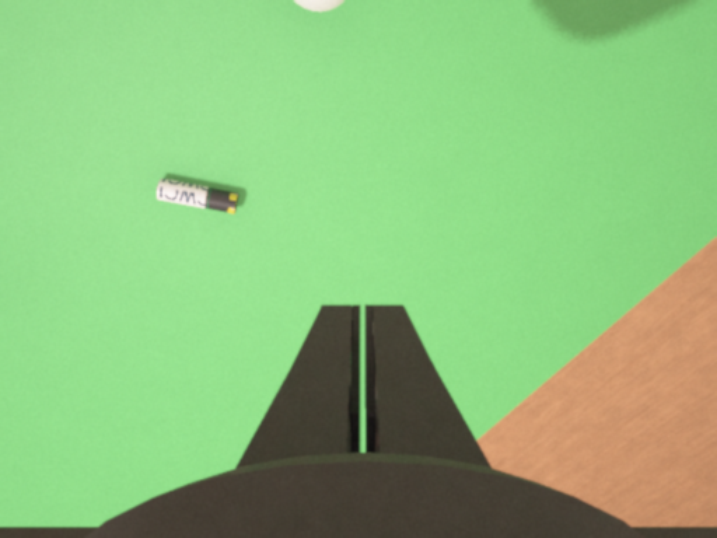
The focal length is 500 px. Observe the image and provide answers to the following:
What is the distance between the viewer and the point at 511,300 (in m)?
0.405

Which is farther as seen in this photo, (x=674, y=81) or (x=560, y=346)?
(x=560, y=346)

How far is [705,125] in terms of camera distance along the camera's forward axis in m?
0.334

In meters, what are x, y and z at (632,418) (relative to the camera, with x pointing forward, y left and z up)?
(1.936, -1.063, -0.579)

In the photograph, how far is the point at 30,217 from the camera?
0.340 m

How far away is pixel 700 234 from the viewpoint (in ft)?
1.252

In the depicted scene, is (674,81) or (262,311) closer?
(674,81)

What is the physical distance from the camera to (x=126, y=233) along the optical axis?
1.150 ft

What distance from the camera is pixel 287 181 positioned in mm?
337

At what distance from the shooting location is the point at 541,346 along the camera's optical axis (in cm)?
43.5

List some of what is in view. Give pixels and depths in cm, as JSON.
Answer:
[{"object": "battery", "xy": [196, 195], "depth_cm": 32.4}]

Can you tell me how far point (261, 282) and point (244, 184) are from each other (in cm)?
8.0

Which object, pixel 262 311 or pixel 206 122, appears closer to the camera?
pixel 206 122

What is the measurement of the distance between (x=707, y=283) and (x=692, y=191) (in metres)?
1.515

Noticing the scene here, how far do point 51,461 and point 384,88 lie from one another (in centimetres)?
46.0

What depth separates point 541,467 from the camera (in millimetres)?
2073

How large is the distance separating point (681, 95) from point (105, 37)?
0.354 meters

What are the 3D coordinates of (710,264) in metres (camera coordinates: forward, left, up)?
(1.551, -1.095, 0.015)
